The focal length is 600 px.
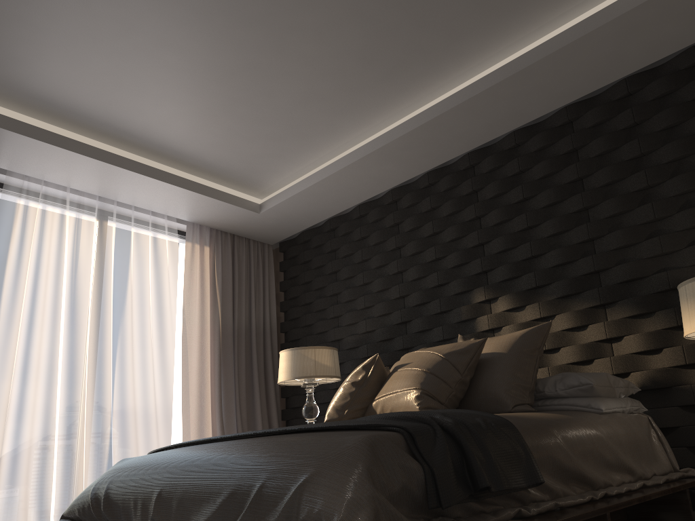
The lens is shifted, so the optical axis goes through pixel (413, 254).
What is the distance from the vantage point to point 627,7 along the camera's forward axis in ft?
9.82

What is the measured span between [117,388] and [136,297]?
708 millimetres

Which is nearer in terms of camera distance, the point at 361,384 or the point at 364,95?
the point at 361,384

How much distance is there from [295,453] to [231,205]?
11.5ft

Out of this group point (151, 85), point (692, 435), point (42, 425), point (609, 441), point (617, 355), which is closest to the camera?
point (609, 441)

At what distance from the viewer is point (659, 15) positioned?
3.04 metres

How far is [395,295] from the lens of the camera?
4616 mm

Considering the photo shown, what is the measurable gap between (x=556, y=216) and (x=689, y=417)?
139 centimetres

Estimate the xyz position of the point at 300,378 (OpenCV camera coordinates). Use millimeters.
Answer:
(-793, 873, 4192)

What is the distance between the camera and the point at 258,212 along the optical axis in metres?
5.14

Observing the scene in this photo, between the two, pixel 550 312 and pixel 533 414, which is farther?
pixel 550 312

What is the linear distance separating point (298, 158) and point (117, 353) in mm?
1992

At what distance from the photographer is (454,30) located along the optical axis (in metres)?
3.30

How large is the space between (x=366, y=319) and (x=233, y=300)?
1.37 metres

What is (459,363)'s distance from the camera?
3.00 metres

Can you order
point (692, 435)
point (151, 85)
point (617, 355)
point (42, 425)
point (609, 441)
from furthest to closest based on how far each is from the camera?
1. point (42, 425)
2. point (151, 85)
3. point (617, 355)
4. point (692, 435)
5. point (609, 441)

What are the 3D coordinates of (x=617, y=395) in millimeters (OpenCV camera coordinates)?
(1059, 730, 3099)

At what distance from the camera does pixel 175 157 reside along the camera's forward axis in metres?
4.45

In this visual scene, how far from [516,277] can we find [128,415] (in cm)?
298

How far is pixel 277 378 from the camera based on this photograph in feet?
18.1

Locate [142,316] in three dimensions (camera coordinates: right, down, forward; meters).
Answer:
(-2.11, 0.48, 4.66)

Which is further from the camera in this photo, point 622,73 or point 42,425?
point 42,425

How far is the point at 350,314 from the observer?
4936 millimetres
